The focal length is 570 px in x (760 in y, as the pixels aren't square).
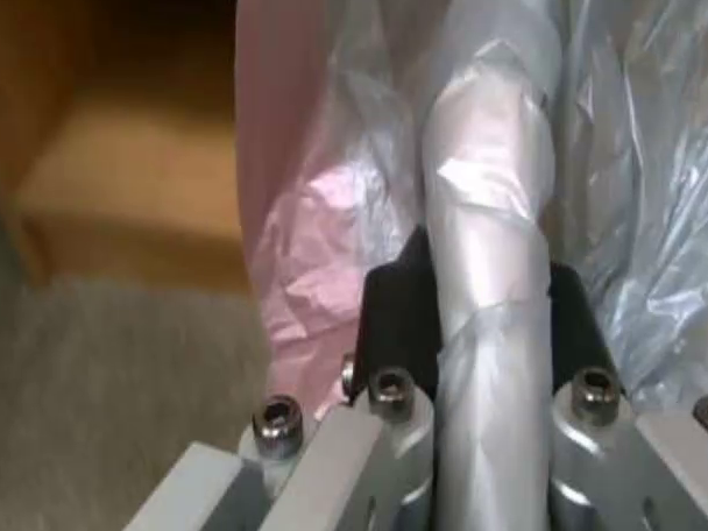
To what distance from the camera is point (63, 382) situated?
433 millimetres

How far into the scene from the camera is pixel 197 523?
80 mm

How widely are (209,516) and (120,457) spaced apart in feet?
1.19

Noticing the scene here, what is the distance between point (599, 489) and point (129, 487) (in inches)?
14.68

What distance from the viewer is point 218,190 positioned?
0.43 metres

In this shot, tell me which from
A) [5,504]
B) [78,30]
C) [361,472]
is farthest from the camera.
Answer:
[78,30]

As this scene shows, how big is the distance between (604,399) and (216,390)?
37.4 cm

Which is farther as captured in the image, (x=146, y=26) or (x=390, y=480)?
(x=146, y=26)

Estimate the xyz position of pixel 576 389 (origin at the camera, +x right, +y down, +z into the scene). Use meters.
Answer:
(0.038, 0.016, 0.094)

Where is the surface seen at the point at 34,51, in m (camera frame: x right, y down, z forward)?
(-0.222, -0.112, 0.415)

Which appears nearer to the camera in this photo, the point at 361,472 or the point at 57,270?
the point at 361,472

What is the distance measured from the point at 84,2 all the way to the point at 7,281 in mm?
175

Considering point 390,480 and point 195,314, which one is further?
point 195,314

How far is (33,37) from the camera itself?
0.41 meters

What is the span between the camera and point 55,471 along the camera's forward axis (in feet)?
1.32

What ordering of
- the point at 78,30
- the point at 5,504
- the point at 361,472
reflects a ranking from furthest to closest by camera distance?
the point at 78,30 > the point at 5,504 > the point at 361,472

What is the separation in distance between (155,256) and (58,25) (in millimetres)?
147

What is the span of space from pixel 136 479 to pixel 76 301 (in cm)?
12.8

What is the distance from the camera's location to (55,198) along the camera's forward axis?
0.43 meters

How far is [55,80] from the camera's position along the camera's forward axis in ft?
1.45

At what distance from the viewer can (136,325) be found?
1.493 feet

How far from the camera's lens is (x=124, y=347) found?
1.464 feet

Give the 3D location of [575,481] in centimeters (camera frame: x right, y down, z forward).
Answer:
(3.7, 2.7, 9.2)
